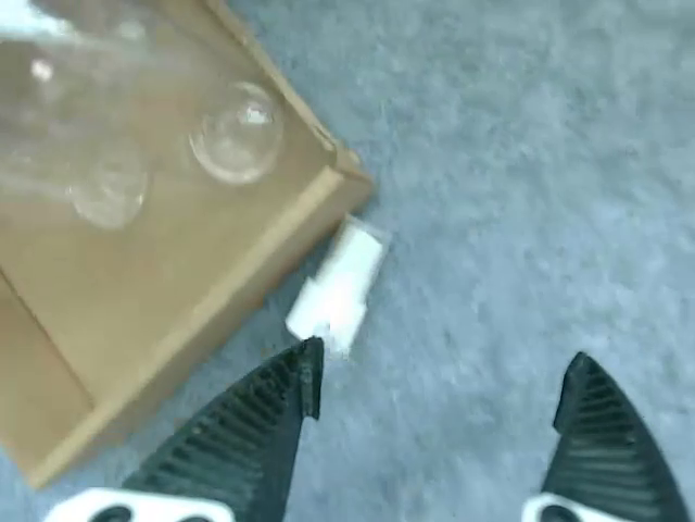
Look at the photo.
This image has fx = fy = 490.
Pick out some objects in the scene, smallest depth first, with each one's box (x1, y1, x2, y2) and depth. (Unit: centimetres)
1. white plastic connector: [286, 216, 388, 358]; 15.3 cm
2. cardboard box: [0, 0, 372, 486]; 20.6 cm

